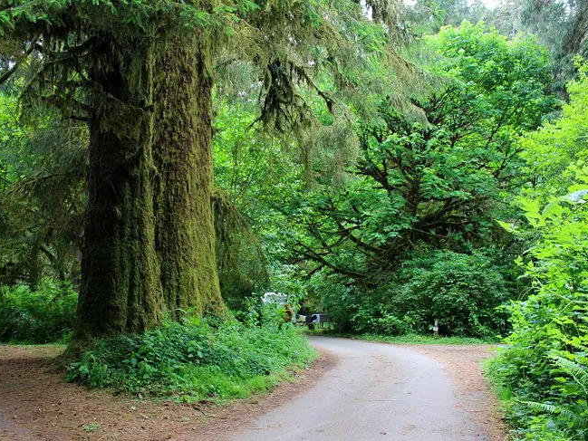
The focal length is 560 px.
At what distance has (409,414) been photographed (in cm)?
698

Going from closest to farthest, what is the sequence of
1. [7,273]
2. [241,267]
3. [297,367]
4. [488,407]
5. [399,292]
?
[488,407] → [297,367] → [241,267] → [7,273] → [399,292]

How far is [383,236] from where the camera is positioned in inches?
845

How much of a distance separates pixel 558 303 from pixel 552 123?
16.4 meters

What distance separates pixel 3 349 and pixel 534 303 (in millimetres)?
10978

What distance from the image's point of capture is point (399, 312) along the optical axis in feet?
70.2

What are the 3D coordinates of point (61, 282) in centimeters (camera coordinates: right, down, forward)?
(-676, 182, 1631)

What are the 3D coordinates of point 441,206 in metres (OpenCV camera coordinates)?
(6.27, -0.62, 23.46)

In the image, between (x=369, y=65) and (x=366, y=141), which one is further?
(x=366, y=141)

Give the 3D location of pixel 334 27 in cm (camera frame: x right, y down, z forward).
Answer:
(86, -405, 1166)

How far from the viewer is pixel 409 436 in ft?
19.3

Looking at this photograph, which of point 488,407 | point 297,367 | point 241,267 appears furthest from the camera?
point 241,267

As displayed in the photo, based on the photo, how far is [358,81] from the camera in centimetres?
1298

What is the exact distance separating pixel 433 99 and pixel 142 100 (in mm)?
15605

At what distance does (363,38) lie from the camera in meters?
11.7

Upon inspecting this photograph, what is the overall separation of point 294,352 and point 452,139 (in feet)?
46.0

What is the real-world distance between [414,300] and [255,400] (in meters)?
13.9

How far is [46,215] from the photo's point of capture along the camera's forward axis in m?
12.1

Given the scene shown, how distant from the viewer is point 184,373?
26.0ft

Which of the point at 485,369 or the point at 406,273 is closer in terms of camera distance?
the point at 485,369

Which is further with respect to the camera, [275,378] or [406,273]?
[406,273]

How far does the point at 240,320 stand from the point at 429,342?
825 cm

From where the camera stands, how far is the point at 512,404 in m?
6.55
